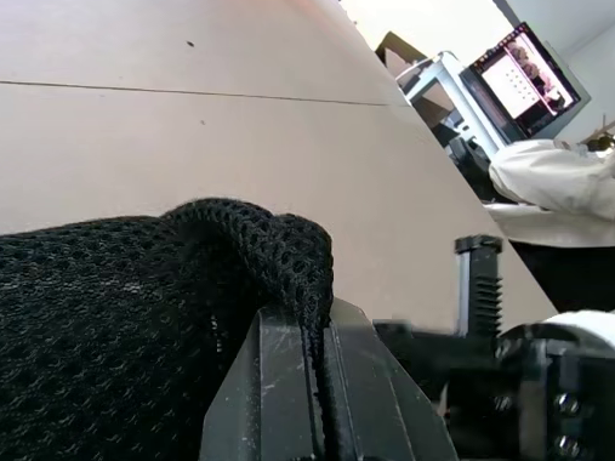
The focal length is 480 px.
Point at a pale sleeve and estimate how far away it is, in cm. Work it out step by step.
Pixel: (553, 177)
Edge pixels: (553, 210), (570, 151)
Size in pixels = sqrt((570 - 553)^2 + (210 - 151)^2) = 61 px
Actual size: about 11.7 cm
Depth = focal length * actual size / size in pixels = 480 * 11.7 / 61 = 92.1 cm
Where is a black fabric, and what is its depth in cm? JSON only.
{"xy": [50, 364], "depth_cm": 8.2}
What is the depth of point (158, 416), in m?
0.09
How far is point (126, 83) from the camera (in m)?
0.23
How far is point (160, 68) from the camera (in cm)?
25.5
